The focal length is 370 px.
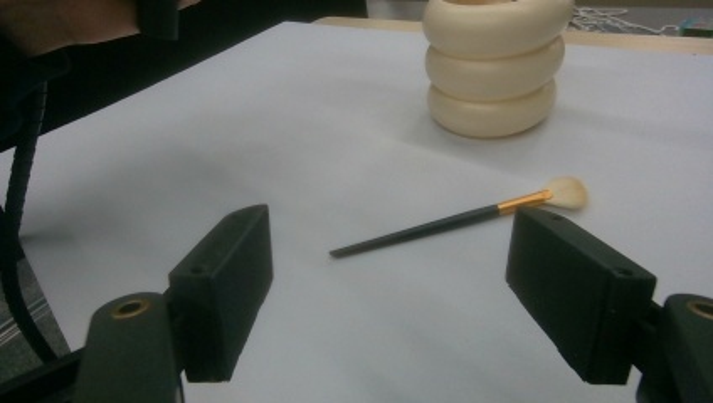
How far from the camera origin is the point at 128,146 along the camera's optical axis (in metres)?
0.402

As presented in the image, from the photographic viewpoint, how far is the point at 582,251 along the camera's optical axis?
7.5cm

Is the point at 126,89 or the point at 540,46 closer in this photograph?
the point at 540,46

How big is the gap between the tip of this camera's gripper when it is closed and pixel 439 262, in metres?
0.115

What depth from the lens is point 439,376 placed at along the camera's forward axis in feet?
0.555

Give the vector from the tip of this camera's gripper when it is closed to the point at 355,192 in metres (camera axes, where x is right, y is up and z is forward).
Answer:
(-0.009, 0.013, 0.165)

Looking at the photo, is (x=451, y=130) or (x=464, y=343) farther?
(x=451, y=130)

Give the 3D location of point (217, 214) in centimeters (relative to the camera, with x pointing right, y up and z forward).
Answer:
(-10.9, -1.0, 28.8)

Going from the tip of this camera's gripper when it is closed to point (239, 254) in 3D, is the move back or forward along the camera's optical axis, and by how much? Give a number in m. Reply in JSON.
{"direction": "back", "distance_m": 0.034}

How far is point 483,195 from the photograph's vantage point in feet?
0.821

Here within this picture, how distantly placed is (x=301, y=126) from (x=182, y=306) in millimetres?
315

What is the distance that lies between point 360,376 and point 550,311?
11.7cm

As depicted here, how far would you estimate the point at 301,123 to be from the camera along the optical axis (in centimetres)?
37.1

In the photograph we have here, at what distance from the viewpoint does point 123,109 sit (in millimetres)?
483

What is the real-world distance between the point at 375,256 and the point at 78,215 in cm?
27.7

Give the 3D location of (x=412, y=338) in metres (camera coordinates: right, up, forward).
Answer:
(0.029, -0.070, 0.185)

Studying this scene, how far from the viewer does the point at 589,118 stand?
0.292m

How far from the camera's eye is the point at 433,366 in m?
0.173

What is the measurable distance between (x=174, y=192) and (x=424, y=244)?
0.226 meters

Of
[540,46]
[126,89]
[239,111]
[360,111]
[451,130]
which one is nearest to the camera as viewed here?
[540,46]

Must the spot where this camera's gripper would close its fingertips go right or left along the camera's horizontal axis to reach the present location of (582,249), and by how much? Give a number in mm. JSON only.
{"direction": "right", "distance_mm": 38}

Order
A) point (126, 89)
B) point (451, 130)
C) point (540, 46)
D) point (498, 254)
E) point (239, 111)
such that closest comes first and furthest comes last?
point (498, 254) < point (540, 46) < point (451, 130) < point (239, 111) < point (126, 89)

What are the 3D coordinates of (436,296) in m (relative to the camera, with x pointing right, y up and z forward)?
(0.044, -0.052, 0.200)

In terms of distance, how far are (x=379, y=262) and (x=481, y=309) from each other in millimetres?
65

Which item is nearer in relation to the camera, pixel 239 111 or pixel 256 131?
pixel 256 131

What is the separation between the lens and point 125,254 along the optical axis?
27.4 cm

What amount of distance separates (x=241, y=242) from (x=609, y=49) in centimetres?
43.8
